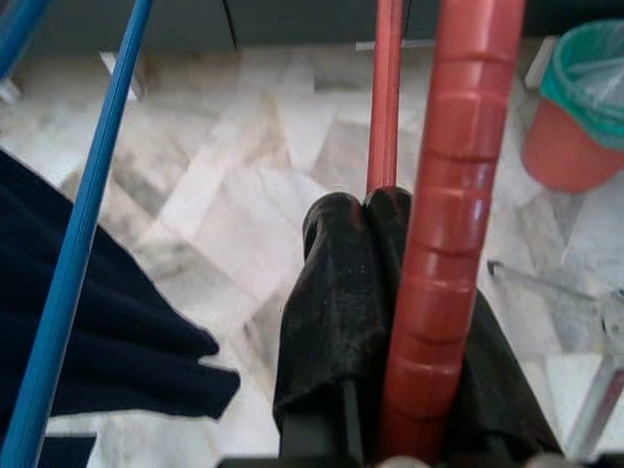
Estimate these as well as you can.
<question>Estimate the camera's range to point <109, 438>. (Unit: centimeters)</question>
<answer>72.5 cm</answer>
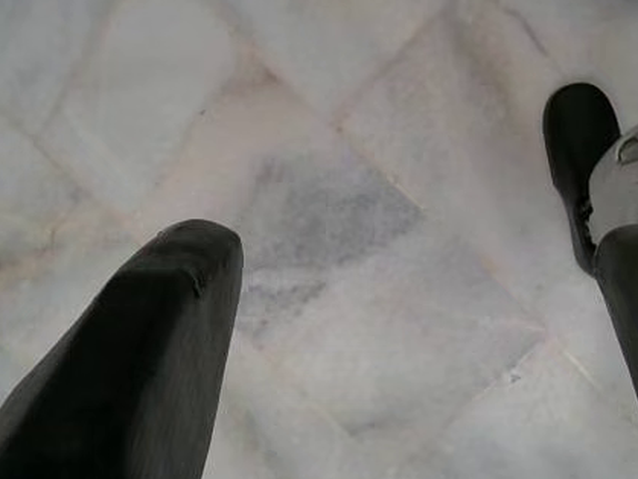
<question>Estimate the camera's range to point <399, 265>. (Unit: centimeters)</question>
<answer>63.8 cm</answer>
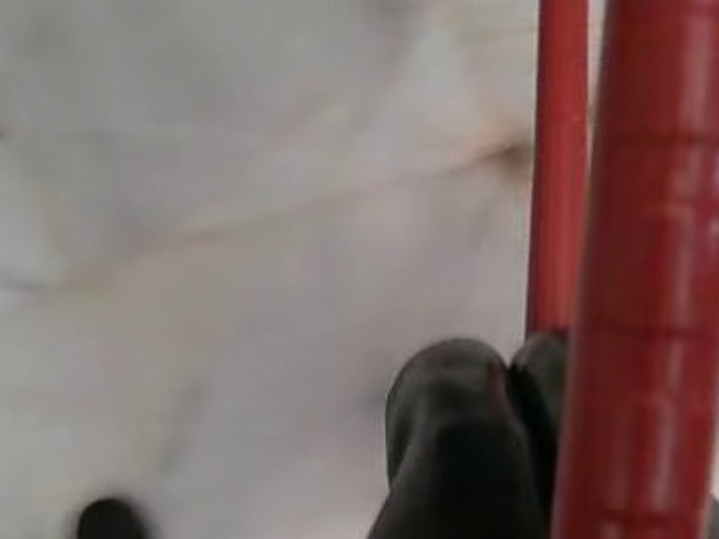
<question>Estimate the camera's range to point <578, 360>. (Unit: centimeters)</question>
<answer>6.2 cm</answer>
